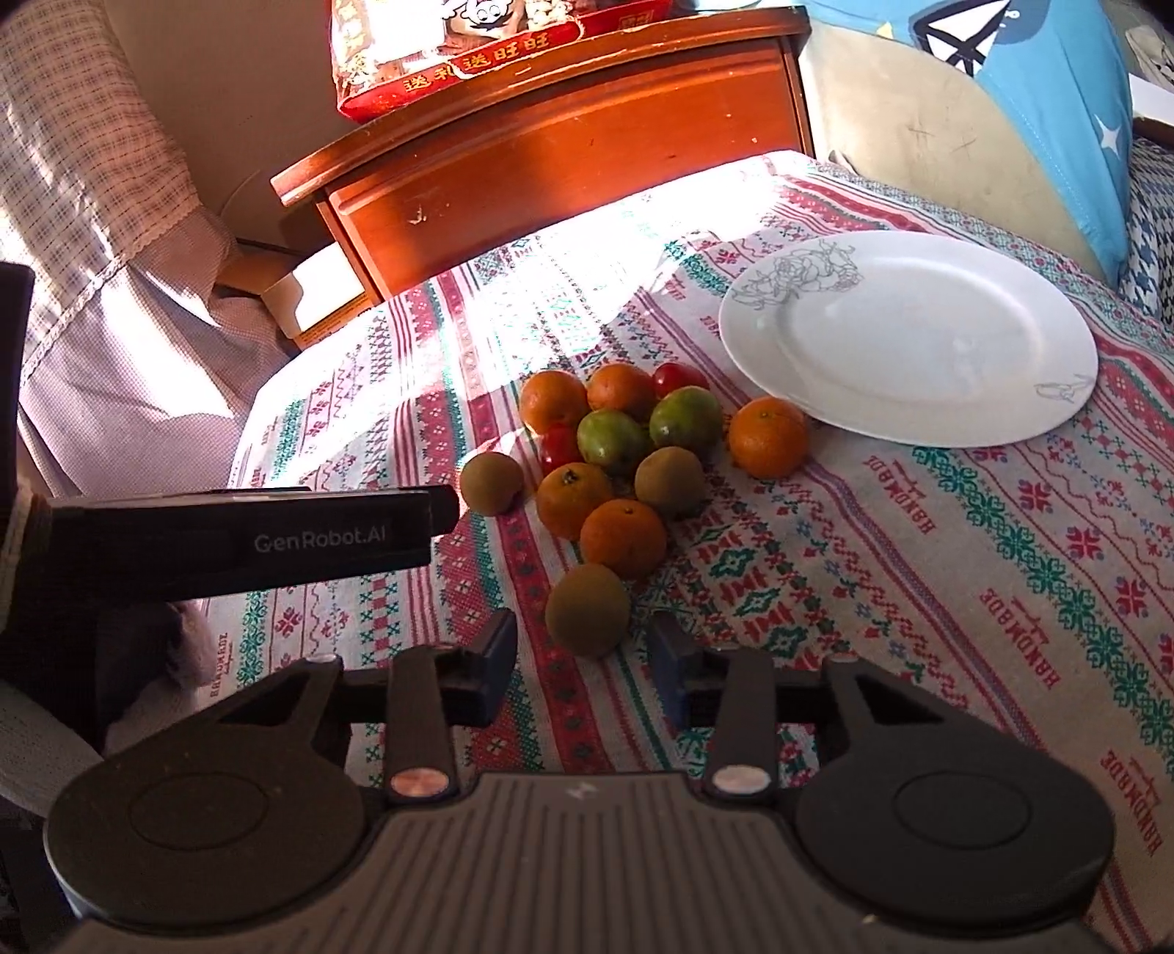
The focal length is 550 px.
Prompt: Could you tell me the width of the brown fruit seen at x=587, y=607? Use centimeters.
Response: approximately 2.8 centimeters

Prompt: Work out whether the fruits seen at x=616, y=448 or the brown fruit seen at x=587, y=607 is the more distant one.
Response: the fruits

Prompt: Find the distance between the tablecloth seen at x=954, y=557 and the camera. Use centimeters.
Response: approximately 15.0 centimeters

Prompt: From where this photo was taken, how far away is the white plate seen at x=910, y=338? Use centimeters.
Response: approximately 22.4 centimeters

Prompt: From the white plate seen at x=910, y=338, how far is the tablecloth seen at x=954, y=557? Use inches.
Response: approximately 5.0 inches

